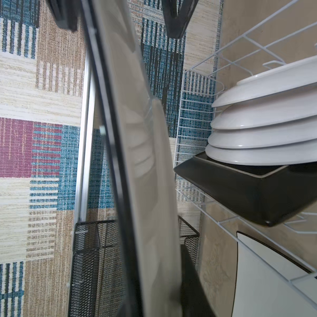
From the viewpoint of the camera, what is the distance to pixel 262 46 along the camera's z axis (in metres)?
0.392

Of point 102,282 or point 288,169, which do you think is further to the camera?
point 102,282

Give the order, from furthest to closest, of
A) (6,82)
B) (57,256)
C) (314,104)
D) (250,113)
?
(57,256)
(6,82)
(250,113)
(314,104)

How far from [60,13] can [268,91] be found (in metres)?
0.188

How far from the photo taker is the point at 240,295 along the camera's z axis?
417mm

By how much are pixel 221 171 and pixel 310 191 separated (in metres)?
0.085

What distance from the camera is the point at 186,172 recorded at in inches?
10.25

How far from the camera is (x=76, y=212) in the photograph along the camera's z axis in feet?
1.542

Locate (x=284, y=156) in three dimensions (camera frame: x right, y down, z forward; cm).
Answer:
(12.6, -0.2, 17.1)

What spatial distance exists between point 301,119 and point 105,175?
0.476 metres

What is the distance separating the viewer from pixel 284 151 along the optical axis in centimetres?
17.2

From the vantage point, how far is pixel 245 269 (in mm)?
407

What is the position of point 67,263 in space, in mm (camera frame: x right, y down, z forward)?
(-253, 275, 517)

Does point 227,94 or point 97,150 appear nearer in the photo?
point 227,94

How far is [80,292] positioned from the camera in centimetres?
37.6

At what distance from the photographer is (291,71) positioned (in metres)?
0.178

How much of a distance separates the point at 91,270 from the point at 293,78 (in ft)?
1.477

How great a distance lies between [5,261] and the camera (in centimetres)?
46.7

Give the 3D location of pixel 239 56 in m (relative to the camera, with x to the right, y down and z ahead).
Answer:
(0.221, -0.261, 0.466)

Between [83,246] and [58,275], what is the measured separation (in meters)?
0.122

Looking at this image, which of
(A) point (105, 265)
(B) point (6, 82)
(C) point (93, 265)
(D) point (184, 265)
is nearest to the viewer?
(D) point (184, 265)

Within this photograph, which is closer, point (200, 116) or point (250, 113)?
point (250, 113)

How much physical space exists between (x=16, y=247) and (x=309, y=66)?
2.186 feet
